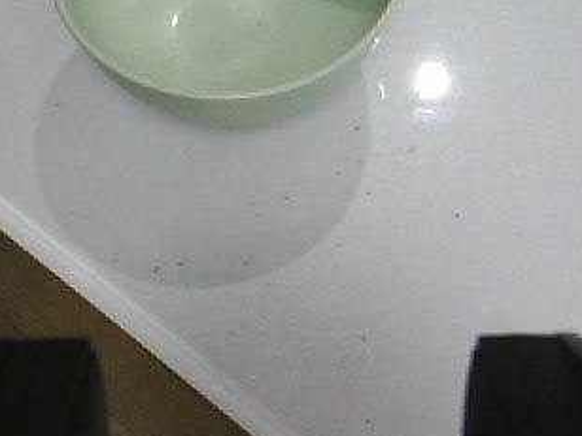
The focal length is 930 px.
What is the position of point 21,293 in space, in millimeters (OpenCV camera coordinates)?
(-348, 97, 1204)

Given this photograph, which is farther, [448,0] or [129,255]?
[448,0]

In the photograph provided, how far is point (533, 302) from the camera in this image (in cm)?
34.6

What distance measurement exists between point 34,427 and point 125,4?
0.31 m

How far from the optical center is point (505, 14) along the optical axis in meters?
0.40

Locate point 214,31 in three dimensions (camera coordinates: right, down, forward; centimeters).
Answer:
(-3.2, -7.9, 38.6)

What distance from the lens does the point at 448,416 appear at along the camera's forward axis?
0.33 meters

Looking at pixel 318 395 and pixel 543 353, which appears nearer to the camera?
pixel 543 353

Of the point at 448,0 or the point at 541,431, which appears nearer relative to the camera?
the point at 541,431

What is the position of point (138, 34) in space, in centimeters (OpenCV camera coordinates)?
(-6.3, -7.5, 37.7)

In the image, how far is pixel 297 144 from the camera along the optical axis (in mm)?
371

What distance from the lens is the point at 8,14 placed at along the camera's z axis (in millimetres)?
397

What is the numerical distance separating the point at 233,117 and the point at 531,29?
144mm

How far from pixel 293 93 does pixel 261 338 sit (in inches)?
3.51

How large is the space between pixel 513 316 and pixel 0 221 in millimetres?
196

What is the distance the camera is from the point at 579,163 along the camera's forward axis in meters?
0.37

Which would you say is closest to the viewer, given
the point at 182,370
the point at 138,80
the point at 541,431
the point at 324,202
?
the point at 541,431

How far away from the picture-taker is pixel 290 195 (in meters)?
0.36

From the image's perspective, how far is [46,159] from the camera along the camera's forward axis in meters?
0.37

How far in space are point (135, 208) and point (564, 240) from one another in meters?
0.16

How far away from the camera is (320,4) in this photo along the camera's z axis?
0.39 meters

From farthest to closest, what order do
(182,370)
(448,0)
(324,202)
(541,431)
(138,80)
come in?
(448,0)
(324,202)
(182,370)
(138,80)
(541,431)
